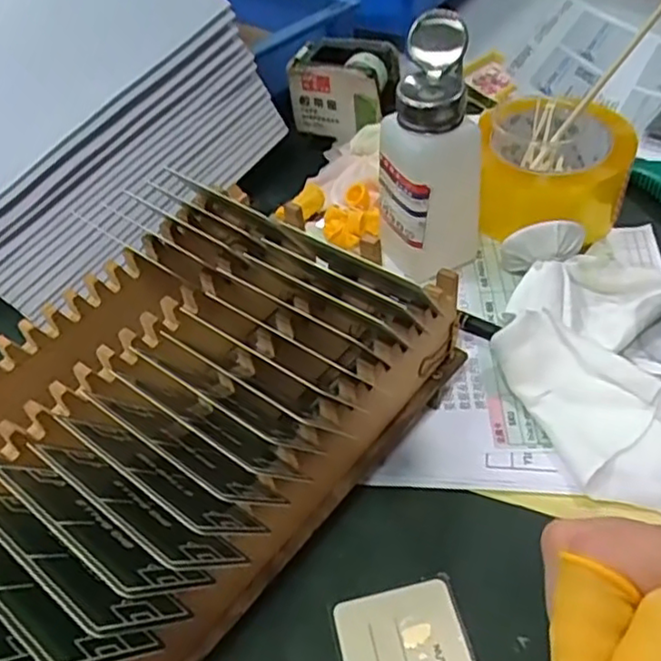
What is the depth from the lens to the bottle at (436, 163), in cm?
41.1
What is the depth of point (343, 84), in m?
0.512
